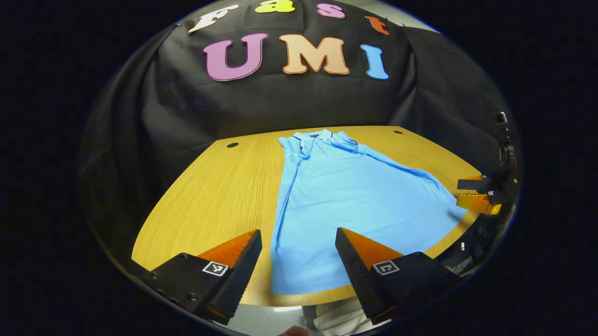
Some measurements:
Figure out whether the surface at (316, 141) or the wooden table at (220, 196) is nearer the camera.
The wooden table at (220, 196).

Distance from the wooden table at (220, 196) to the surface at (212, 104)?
562 millimeters or so.

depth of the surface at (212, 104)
The depth is 569 millimeters.

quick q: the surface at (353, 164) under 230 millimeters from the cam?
no

